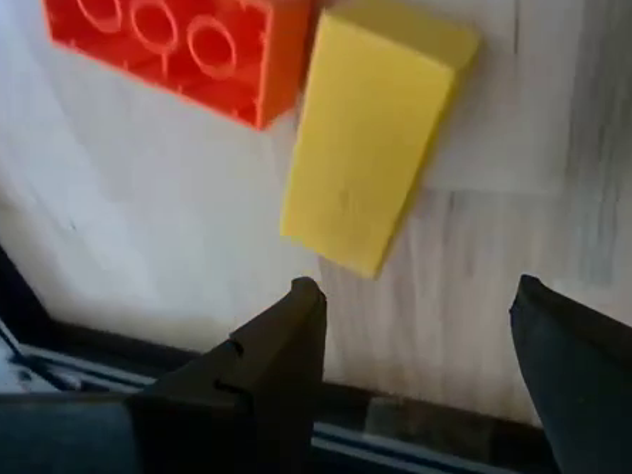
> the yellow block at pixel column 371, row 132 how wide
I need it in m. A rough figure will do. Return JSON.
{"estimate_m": 0.03}
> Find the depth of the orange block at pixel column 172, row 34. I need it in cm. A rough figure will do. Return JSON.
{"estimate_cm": 11}
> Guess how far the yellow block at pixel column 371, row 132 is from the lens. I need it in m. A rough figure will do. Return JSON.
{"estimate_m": 0.10}
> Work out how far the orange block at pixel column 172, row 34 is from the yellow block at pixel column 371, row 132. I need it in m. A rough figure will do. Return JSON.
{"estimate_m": 0.06}
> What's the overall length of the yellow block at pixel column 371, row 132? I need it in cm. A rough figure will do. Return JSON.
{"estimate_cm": 7}
